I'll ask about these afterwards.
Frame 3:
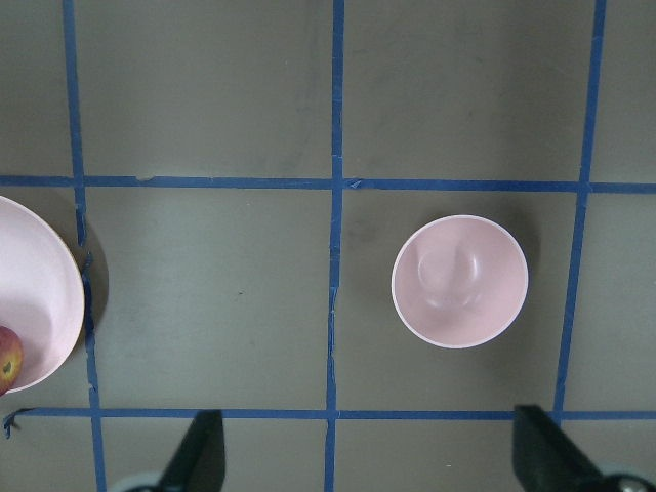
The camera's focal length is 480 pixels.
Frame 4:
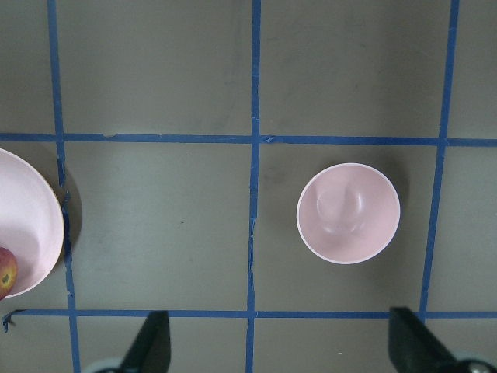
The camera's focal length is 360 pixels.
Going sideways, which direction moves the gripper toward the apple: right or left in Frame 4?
left
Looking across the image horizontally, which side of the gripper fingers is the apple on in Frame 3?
left
